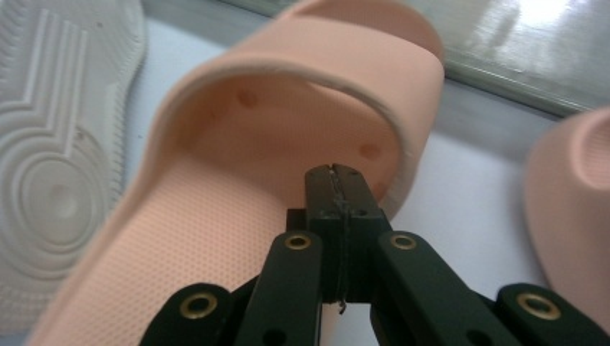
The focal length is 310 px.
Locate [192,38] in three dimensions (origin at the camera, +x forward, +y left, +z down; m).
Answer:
(0.240, 0.087, -0.103)

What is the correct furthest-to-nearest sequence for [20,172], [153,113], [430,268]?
[153,113]
[20,172]
[430,268]

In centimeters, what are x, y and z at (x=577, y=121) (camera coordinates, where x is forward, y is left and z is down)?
(13.1, -11.5, -2.1)

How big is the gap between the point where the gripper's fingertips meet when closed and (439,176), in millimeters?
83

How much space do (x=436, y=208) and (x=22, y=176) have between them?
172mm

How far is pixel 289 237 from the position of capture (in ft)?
0.24

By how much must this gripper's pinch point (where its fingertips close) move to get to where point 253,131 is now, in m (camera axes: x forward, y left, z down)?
(0.038, 0.033, -0.026)

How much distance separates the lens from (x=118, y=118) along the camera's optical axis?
0.17m

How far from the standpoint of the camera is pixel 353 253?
0.08m

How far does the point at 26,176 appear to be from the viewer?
0.11m

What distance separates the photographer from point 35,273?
108mm

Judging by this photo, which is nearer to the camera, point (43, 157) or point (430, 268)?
point (430, 268)

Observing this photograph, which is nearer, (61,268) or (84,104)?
(61,268)

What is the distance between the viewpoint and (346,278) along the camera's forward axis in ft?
0.25

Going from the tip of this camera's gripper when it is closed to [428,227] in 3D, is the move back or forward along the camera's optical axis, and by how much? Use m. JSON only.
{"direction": "forward", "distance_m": 0.041}

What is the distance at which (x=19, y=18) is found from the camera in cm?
11.9

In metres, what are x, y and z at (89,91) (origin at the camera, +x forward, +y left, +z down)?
(0.152, 0.105, -0.040)

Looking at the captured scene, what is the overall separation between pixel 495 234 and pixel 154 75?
232 millimetres

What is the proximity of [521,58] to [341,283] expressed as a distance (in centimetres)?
21.3

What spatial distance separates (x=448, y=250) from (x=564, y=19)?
20.3cm

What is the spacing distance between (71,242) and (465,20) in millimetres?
272

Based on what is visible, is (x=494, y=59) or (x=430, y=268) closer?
(x=430, y=268)

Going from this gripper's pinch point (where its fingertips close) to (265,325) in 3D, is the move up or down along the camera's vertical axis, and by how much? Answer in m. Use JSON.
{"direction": "down", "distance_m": 0.017}

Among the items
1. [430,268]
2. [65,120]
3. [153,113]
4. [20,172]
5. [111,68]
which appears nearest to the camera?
[430,268]

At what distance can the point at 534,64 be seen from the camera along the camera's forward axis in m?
0.20

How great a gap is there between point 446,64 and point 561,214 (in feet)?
0.38

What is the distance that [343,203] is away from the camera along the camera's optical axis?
85 millimetres
